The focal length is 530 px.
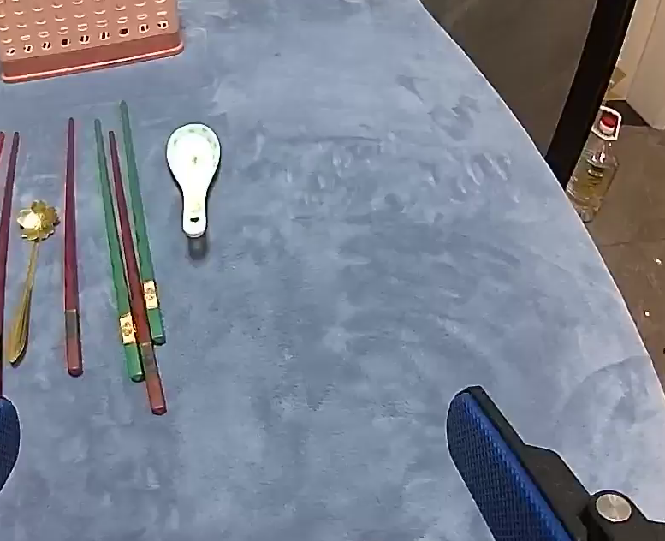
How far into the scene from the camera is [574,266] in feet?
1.116

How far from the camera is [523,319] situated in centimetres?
30.6

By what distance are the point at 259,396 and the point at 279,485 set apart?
4.8cm

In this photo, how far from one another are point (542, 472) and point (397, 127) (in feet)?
1.202

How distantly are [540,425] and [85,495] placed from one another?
0.757ft

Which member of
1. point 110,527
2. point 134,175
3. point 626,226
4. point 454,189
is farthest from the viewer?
point 626,226

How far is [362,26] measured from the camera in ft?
1.781

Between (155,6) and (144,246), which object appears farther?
(155,6)

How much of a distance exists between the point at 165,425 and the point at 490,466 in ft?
0.610

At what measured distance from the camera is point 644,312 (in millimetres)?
1343

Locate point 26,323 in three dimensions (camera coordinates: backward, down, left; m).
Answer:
(-0.263, 0.031, 0.171)

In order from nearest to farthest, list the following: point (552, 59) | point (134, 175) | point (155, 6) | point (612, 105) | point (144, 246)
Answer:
point (144, 246), point (134, 175), point (155, 6), point (552, 59), point (612, 105)

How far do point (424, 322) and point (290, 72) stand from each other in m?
0.278

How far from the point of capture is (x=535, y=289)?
0.323 meters

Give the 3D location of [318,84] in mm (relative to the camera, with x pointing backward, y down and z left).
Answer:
(-449, -163, 9)

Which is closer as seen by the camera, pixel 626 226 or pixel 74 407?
pixel 74 407

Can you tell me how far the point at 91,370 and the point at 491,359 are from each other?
21.7 centimetres

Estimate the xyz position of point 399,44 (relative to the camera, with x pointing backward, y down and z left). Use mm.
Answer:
(-523, -236, -77)

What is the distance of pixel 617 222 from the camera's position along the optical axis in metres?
1.582

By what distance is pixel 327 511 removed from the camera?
22.3cm

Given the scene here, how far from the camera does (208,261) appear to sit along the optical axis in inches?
12.18

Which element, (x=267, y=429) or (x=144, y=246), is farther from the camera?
(x=144, y=246)

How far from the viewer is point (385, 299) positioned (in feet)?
1.004
